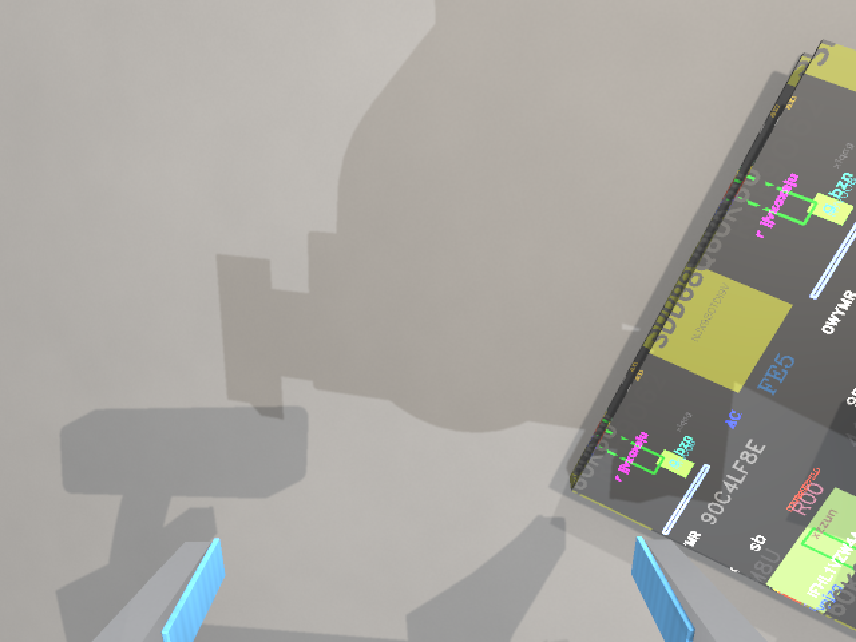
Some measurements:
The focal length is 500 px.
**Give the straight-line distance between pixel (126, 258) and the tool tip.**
13 centimeters

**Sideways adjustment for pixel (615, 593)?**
right 6 centimeters

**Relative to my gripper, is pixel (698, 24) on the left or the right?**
right

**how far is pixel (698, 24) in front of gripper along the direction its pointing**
4 centimeters

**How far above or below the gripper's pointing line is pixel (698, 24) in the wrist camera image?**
up 12 centimeters

